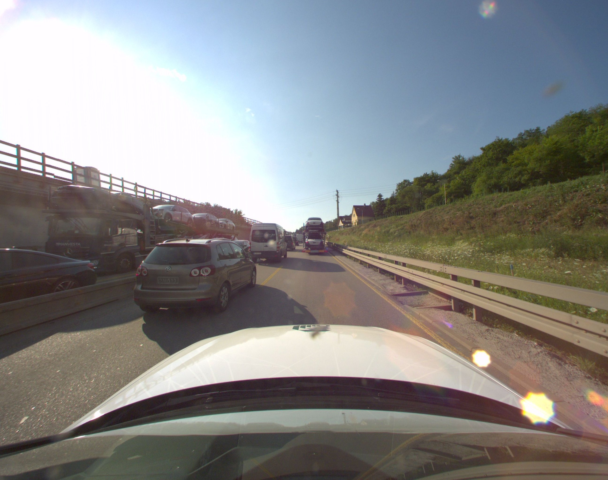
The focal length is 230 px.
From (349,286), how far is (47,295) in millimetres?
7106

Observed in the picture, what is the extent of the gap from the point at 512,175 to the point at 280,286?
44905mm

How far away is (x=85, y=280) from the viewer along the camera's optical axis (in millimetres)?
5948

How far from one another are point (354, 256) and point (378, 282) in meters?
6.55

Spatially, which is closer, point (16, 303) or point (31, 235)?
point (16, 303)

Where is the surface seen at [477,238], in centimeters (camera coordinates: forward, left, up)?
(1894, -1410, 2)

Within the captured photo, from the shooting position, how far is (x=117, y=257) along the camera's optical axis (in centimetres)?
1031

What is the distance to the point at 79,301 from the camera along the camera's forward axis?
16.3ft

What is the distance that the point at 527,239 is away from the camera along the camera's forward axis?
12169 millimetres

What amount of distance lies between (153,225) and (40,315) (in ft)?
30.6

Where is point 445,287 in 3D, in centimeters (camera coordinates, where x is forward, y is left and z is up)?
(471, -284, -100)

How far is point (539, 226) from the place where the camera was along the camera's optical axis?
625 inches

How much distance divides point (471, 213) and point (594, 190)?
9675mm

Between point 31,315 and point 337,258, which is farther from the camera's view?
point 337,258

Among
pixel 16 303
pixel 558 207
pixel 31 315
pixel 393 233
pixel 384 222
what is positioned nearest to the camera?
pixel 16 303

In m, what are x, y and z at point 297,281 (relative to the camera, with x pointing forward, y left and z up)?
(8.39, 0.39, -1.57)

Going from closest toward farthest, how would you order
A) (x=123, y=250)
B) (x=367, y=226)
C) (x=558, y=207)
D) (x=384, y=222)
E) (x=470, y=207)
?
1. (x=123, y=250)
2. (x=558, y=207)
3. (x=470, y=207)
4. (x=384, y=222)
5. (x=367, y=226)

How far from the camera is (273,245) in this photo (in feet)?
46.5

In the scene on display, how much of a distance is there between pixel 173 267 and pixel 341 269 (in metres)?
9.06

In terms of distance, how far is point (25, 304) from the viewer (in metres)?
4.03

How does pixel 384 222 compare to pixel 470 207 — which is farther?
pixel 384 222

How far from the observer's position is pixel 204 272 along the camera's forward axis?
13.7 feet

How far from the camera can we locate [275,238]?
14070mm
